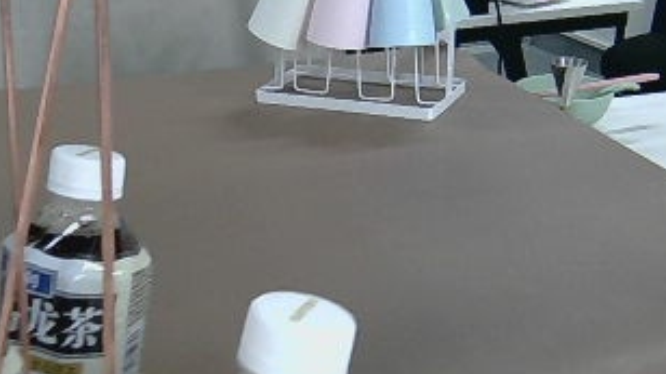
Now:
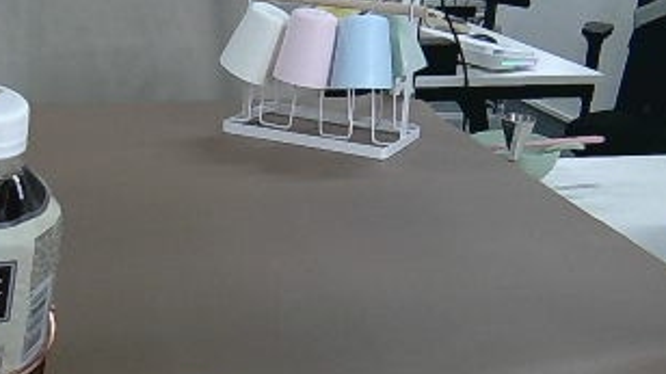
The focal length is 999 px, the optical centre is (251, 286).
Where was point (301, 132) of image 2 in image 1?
[340, 97]
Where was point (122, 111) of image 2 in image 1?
[147, 87]
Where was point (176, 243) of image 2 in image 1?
[222, 235]
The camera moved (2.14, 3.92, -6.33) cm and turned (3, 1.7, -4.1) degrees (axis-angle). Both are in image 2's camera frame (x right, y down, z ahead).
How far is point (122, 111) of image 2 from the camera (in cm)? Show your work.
Same point in image 1: (147, 87)
Lens distortion: small
Without the rotation = (147, 87) rotated by (-3, -1.7, 4.1) degrees = (131, 132)
Shift in y = 132 - 111 = 21 px
Pixels from centre = 132 - 286 = -154 px
Depth = (focal length * move down - pixels from centre * move ahead) / shift = (999 * 3.92 - (-154) * (-6.33)) / 21 = (3916.08 - 974.82) / 21 = 2941.26 / 21 = 140.1 cm
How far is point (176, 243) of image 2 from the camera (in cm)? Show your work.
Same point in image 1: (222, 235)
Lens distortion: small
Without the rotation = (222, 235) rotated by (-3, -1.7, 4.1) degrees = (194, 284)
Shift in y = 284 - 243 = 41 px
Pixels from centre = 284 - 286 = -2 px
Depth = (focal length * move down - pixels from centre * move ahead) / shift = (999 * 3.92 - (-2) * (-6.33)) / 41 = (3916.08 - 12.66) / 41 = 3903.42 / 41 = 95.2 cm
